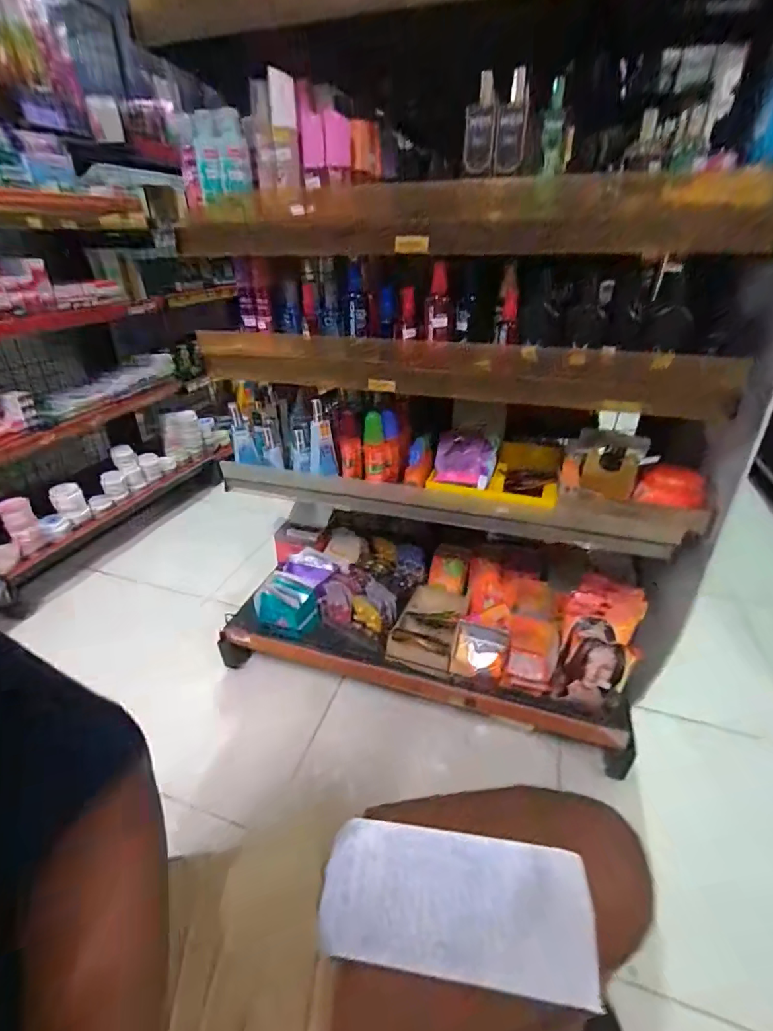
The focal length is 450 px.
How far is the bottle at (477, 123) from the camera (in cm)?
57.2
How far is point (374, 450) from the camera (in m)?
0.843
